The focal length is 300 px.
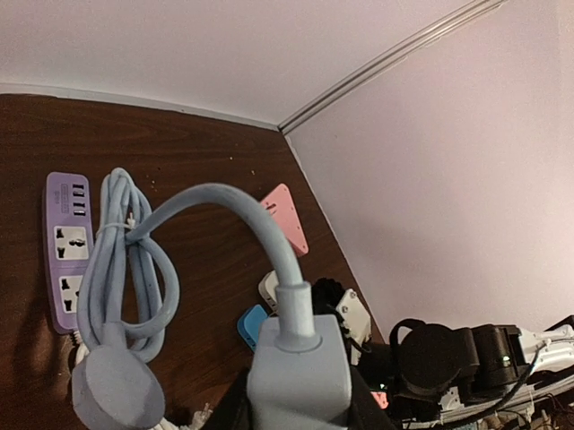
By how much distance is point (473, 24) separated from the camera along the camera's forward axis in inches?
22.63

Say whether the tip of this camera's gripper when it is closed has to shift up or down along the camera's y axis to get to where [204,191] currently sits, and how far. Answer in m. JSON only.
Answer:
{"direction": "up", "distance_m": 0.064}

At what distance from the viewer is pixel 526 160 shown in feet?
1.877

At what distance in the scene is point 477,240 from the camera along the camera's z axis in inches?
25.66

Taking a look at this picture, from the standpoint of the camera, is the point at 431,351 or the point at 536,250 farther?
the point at 536,250

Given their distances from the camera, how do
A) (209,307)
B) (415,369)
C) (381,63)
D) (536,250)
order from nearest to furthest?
(415,369)
(209,307)
(536,250)
(381,63)

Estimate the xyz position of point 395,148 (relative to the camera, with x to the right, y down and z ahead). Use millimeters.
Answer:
(256, -193, 723)

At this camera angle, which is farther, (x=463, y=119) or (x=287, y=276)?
(x=463, y=119)

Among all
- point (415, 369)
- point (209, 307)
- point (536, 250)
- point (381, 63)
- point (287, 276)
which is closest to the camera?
point (287, 276)

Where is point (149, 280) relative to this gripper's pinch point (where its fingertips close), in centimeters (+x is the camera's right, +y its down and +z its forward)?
(-7.1, -2.6, 3.9)

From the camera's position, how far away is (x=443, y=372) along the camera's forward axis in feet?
0.677

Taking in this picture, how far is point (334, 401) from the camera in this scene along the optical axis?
0.068m

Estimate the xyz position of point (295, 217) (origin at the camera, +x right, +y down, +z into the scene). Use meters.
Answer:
(0.000, -0.013, 0.593)

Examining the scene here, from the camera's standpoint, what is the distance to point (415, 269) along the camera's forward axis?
73.2 centimetres

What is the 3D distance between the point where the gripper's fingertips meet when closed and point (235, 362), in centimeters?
30.9

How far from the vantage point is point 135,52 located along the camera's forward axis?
0.342 metres

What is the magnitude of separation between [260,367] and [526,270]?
0.787 meters

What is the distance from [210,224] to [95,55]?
0.995ft

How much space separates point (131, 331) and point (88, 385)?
0.104 feet

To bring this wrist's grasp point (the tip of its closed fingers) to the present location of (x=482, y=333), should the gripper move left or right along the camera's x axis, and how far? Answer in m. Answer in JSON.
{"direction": "right", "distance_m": 0.196}

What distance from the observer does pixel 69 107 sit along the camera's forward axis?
306mm

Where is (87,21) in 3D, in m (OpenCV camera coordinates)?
(-0.252, -0.245, 0.249)

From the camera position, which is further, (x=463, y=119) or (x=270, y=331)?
(x=463, y=119)

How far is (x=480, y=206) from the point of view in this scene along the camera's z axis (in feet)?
2.104

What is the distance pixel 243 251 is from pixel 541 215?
2.259 ft

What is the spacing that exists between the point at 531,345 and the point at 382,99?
0.658 m

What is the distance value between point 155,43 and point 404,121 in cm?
59.6
